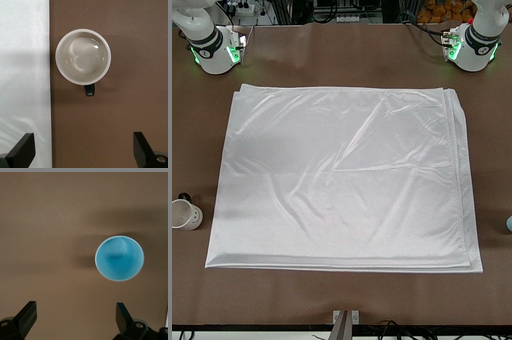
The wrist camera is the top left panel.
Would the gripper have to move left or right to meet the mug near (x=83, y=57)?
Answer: Left.
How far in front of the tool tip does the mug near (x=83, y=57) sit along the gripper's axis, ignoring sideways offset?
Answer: Approx. 0.21 m.
